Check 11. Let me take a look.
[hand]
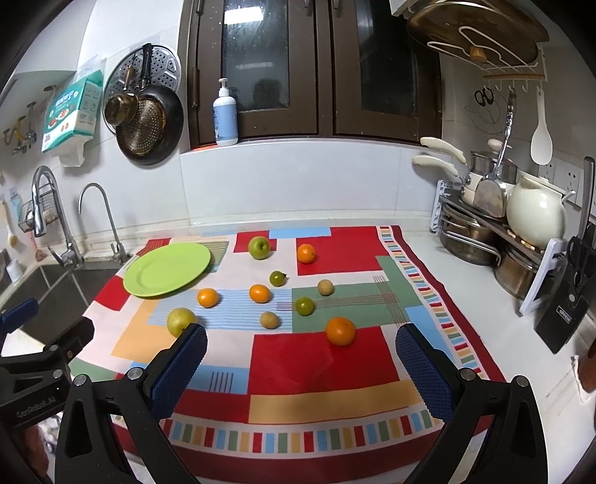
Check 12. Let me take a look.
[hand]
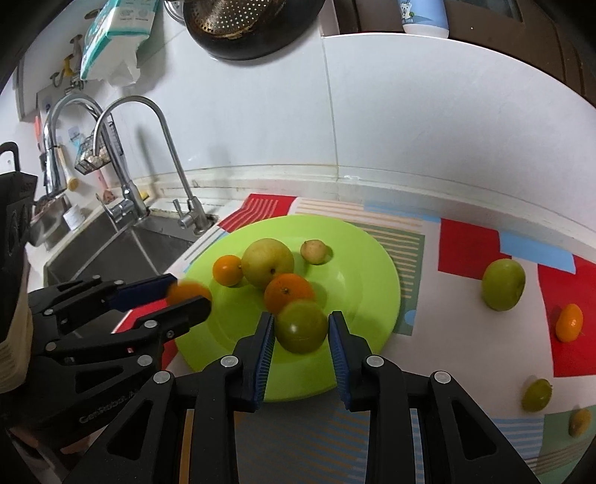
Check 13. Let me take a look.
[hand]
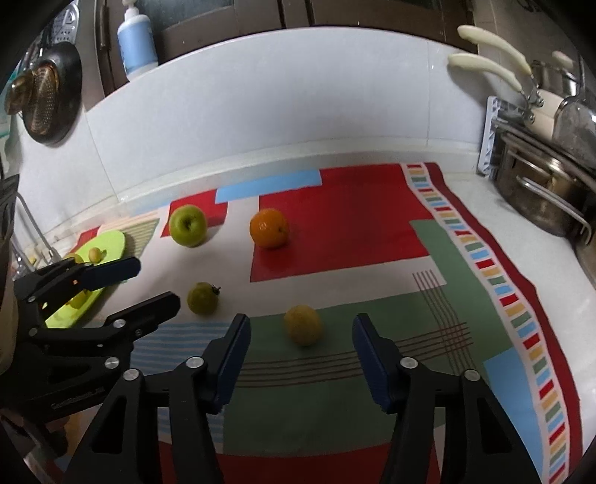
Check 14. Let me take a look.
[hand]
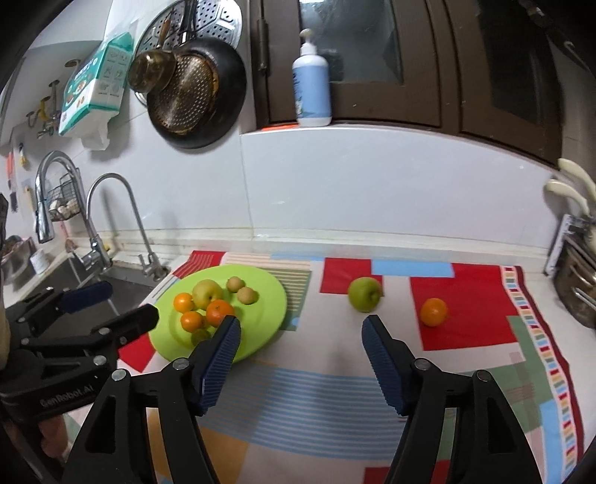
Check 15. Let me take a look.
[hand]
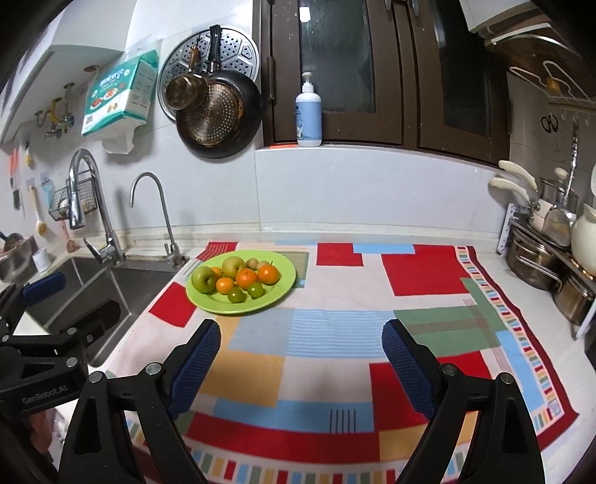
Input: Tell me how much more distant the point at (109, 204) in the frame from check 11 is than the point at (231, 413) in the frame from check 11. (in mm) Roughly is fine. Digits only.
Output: 333
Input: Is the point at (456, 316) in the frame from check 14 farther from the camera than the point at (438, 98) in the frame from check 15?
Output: no
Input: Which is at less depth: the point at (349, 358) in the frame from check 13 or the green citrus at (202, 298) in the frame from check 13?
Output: point at (349, 358) in the frame from check 13
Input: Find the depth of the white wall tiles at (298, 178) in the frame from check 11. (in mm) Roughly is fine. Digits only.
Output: 566
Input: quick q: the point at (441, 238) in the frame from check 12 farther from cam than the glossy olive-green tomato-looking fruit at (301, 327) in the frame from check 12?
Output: yes
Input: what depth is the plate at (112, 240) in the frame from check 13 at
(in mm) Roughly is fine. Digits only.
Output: 284
